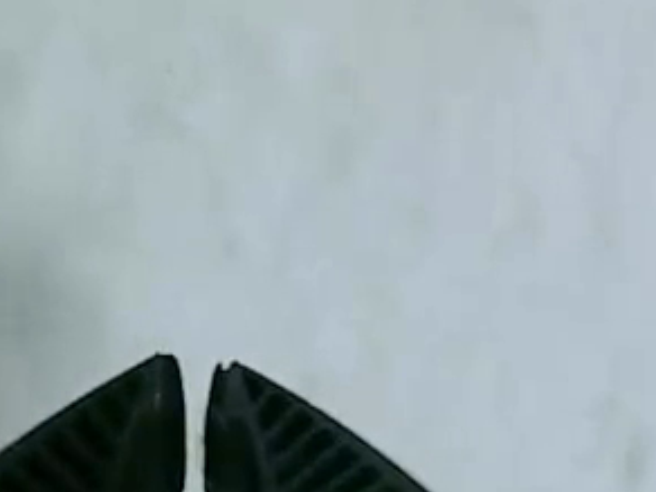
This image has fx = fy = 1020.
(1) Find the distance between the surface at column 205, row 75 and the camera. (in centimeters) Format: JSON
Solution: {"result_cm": 19.3}
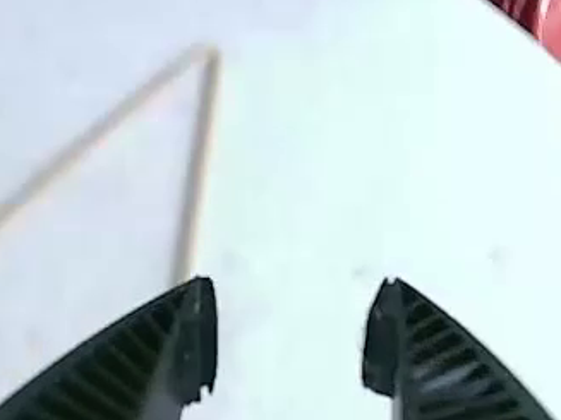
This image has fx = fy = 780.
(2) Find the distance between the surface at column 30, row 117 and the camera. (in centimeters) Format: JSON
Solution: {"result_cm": 29.8}
